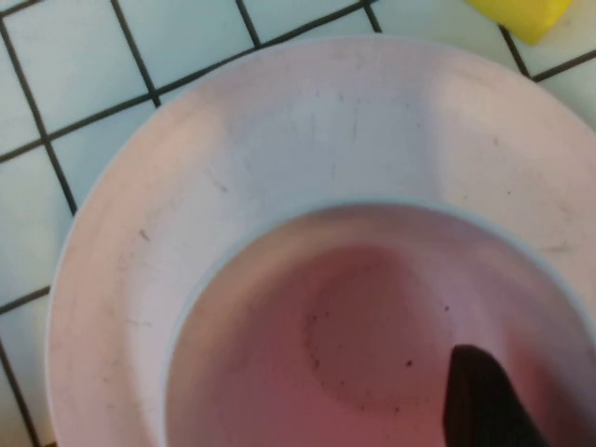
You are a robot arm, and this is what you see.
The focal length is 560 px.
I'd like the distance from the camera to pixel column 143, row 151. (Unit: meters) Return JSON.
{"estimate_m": 0.18}
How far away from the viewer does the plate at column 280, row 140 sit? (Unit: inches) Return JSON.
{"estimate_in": 7}
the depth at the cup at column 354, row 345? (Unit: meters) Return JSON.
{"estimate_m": 0.18}
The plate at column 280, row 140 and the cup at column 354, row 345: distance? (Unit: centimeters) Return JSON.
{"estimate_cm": 7}
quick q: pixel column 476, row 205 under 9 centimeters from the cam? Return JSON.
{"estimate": false}
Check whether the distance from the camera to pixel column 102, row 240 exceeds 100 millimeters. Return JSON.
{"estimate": true}
